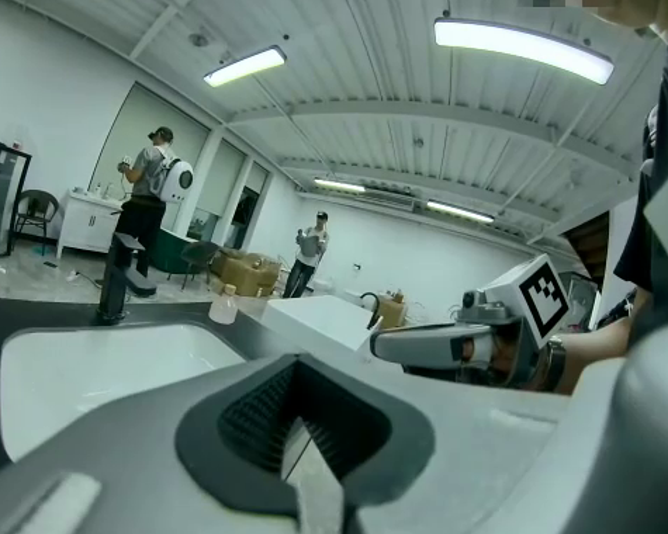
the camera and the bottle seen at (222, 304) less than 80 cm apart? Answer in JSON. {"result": true}
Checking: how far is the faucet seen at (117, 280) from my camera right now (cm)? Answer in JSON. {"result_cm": 28.8}
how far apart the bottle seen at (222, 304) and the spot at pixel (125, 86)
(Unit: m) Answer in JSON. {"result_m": 3.546}
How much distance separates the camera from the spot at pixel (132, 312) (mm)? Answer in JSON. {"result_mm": 360}
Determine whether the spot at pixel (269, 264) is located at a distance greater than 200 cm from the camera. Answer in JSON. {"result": true}
